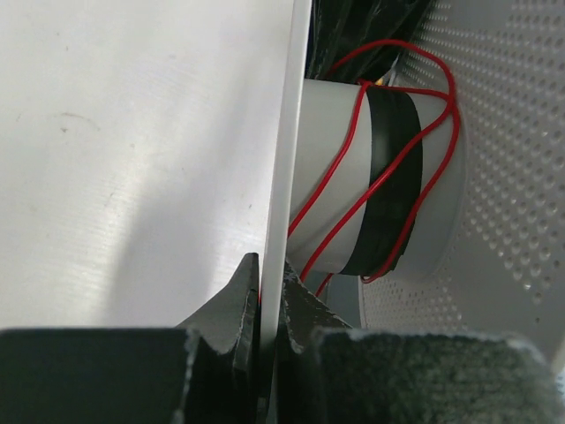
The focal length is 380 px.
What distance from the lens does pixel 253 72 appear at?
46.1 centimetres

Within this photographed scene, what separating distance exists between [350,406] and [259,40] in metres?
0.504

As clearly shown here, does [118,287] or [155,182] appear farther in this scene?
[155,182]

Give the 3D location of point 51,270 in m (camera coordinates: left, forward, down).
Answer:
(0.191, 0.310, 0.049)

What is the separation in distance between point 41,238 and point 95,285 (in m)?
0.059

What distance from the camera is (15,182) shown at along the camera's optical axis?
0.314 metres

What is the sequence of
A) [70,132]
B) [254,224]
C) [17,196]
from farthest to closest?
[254,224]
[70,132]
[17,196]

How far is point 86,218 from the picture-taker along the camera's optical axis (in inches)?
13.11

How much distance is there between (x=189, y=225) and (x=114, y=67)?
17.6 centimetres

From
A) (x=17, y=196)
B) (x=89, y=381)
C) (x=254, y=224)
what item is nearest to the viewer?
(x=89, y=381)

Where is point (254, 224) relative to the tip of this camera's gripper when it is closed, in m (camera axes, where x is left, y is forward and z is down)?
(0.025, 0.260, -0.006)

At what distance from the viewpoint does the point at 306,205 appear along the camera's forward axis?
140 millimetres

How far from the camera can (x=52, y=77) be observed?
1.148 feet

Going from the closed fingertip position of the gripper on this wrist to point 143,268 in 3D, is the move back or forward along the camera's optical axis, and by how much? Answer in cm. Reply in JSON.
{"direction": "forward", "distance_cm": 19.5}

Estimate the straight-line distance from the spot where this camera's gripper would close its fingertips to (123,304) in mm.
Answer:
232

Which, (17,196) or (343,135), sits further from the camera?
(17,196)

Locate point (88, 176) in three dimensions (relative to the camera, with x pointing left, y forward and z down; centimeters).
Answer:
(17.6, 34.3, -3.2)

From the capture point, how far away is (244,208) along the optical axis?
409 millimetres

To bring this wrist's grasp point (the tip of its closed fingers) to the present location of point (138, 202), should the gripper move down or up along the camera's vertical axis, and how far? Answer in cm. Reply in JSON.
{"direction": "up", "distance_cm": 2.9}

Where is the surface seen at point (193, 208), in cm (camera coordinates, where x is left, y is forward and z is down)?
(8.9, 38.2, -0.3)

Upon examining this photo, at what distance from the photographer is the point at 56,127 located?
1.117 feet

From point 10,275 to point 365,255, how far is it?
0.289m

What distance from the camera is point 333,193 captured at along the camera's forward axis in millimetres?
144

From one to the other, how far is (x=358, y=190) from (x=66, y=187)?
28.8 centimetres

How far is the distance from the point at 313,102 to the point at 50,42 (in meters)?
0.334

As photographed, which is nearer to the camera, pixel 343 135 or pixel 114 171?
pixel 343 135

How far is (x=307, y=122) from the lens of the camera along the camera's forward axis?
146mm
